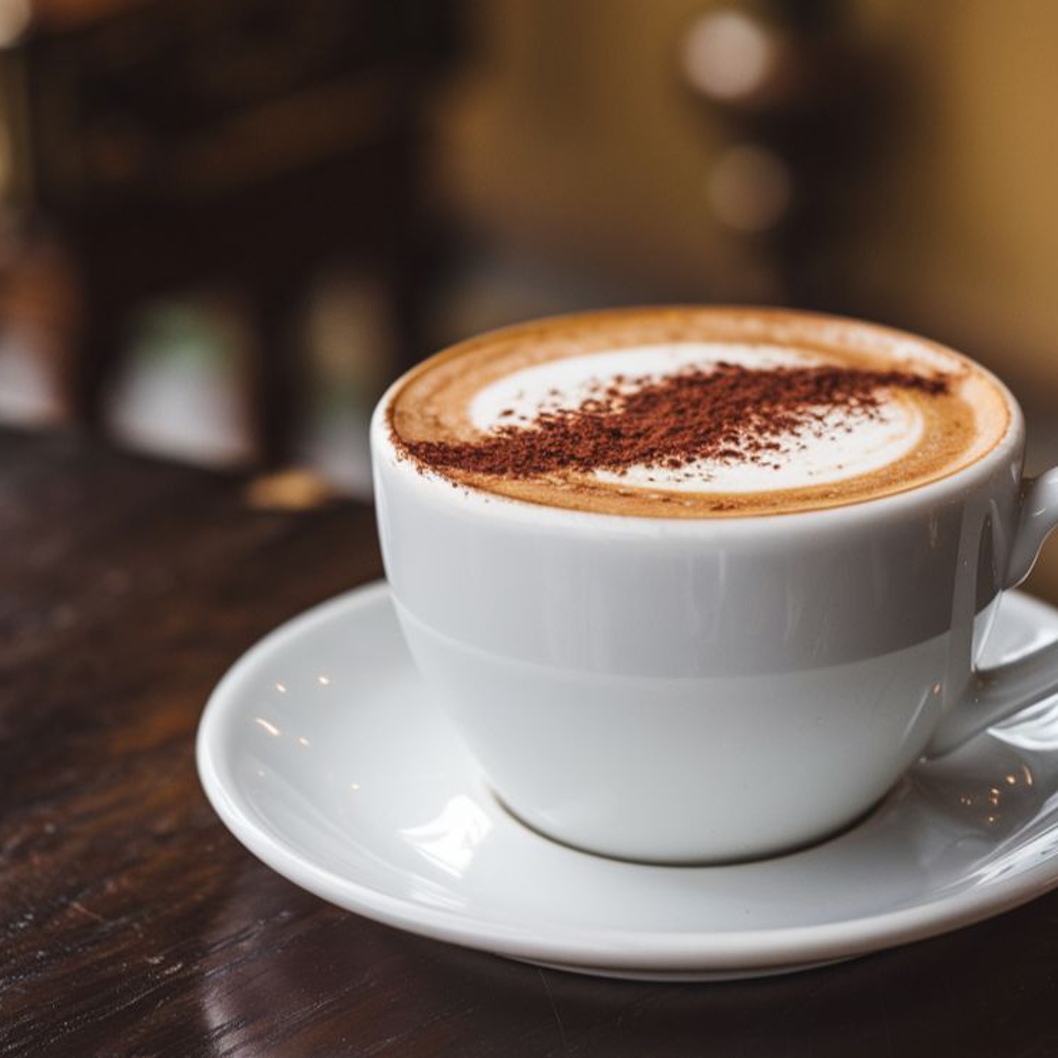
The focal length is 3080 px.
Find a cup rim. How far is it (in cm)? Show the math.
Pixel: (687, 524)
Edge pixels: (374, 463), (1018, 453)
Apparent span = √((1018 − 374)² + (463 − 453)²) = 644 px
Physical span ≈ 9.4 cm
Distance = focal length × physical span / apparent span = 3080 × 9.4 / 644 = 45.0 cm
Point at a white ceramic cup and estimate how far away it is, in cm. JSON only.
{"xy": [740, 643], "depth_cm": 44.4}
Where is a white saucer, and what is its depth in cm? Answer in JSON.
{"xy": [541, 899], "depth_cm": 45.6}
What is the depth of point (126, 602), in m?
0.574
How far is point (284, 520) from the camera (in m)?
0.611
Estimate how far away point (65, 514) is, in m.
0.613
